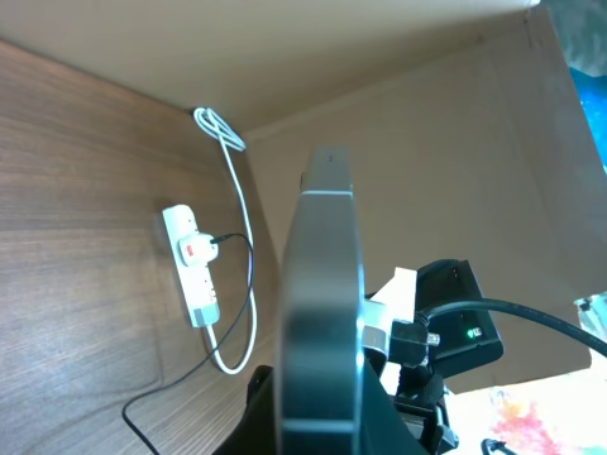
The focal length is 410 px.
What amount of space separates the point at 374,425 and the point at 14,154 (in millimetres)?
534

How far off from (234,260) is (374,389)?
0.80 meters

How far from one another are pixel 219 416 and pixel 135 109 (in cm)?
52.3

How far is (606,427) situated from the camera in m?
2.05

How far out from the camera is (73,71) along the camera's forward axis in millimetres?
589

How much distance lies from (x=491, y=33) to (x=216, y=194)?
708 millimetres

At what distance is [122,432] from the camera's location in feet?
1.61

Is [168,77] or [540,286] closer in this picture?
[168,77]

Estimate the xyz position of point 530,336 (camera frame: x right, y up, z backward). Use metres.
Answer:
(0.505, -0.243, -0.877)

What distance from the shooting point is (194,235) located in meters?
0.67

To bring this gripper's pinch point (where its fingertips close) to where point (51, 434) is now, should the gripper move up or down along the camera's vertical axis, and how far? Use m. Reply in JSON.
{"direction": "down", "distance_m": 0.171}

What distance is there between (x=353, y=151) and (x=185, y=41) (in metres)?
0.50

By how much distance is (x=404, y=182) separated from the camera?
966mm

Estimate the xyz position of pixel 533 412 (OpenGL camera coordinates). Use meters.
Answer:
(1.265, -1.022, -2.168)

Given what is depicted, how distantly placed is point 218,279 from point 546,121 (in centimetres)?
77.0

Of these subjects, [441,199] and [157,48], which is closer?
[157,48]

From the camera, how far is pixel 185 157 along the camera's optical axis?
0.79 m

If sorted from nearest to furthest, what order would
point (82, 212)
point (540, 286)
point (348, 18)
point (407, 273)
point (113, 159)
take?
point (407, 273) < point (82, 212) < point (113, 159) < point (348, 18) < point (540, 286)

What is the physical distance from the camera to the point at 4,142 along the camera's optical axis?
460mm

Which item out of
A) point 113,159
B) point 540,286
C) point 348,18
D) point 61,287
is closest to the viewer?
point 61,287

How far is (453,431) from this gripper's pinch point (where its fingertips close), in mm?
253

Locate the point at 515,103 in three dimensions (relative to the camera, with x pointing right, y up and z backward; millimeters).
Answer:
(473, 278, -884)

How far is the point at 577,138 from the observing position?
0.84 metres

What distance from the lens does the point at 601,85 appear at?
6.490 ft

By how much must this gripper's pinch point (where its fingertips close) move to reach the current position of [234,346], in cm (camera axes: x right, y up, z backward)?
(-13.1, -18.7, -66.8)

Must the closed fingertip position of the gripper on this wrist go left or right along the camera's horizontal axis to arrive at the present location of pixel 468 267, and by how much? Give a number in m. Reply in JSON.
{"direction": "right", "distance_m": 0.102}

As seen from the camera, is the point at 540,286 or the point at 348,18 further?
the point at 540,286
